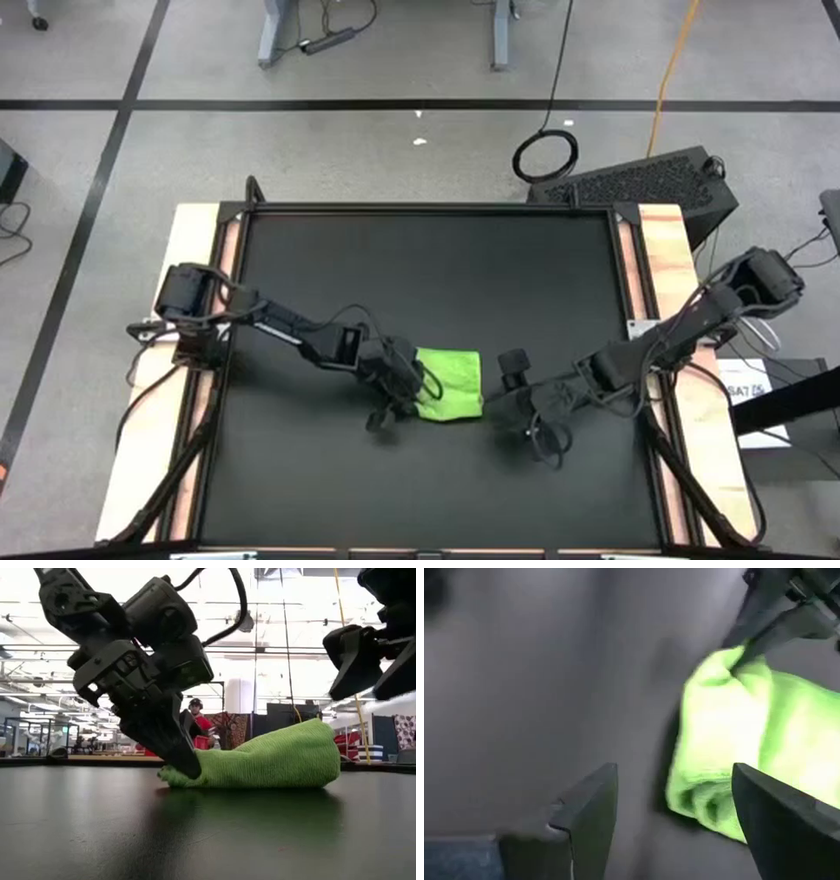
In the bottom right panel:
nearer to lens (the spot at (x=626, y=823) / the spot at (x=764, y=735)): spot at (x=626, y=823)
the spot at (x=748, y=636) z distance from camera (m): 0.217
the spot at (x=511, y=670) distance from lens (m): 0.218
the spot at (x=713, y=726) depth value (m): 0.183
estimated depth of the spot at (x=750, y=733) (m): 0.182
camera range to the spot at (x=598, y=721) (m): 0.206
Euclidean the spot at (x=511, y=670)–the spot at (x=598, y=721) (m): 0.078
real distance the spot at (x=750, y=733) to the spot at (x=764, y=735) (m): 0.036
